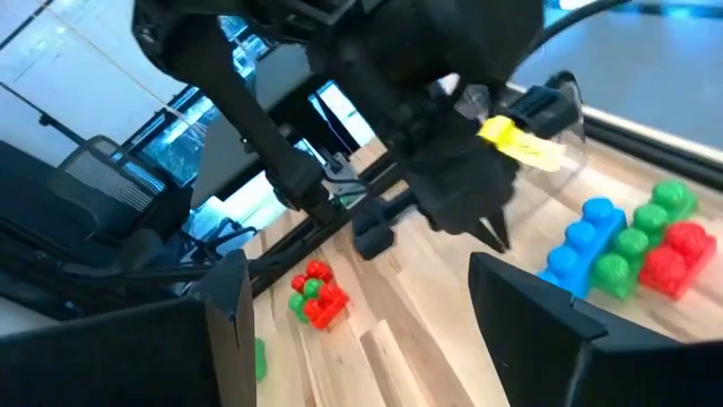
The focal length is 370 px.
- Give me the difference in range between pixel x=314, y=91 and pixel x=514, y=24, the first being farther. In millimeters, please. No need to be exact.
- Around 774mm.
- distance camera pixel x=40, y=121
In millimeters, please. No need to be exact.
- Around 2597mm.
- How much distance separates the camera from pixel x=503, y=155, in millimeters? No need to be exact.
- Around 203mm.
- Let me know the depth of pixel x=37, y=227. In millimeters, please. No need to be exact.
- Around 2037mm.
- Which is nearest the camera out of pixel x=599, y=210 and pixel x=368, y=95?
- Pixel x=368, y=95.
